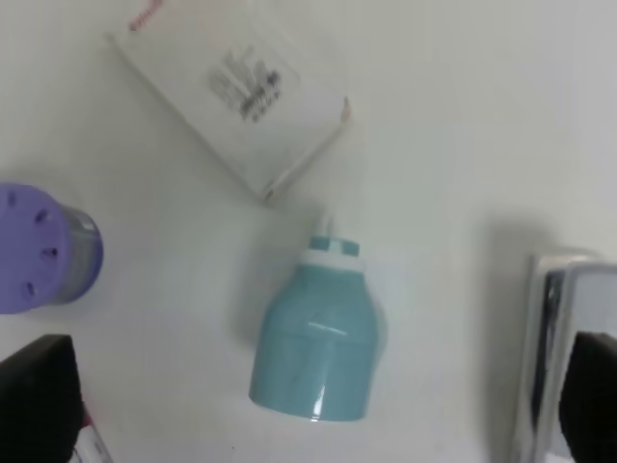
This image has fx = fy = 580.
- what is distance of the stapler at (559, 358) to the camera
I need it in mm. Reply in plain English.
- Relative to the camera, the stapler at (559, 358) sits at a depth of 272 millimeters.
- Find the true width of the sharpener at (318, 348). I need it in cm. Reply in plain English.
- The sharpener at (318, 348) has a width of 5.6 centimeters.
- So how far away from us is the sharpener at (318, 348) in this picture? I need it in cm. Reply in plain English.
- The distance between the lens and the sharpener at (318, 348) is 27.0 centimeters.
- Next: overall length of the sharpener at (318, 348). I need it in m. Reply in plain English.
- The actual length of the sharpener at (318, 348) is close to 0.089 meters.
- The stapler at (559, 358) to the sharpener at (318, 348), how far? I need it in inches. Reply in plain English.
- The actual distance between the stapler at (559, 358) and the sharpener at (318, 348) is close to 4.4 inches.
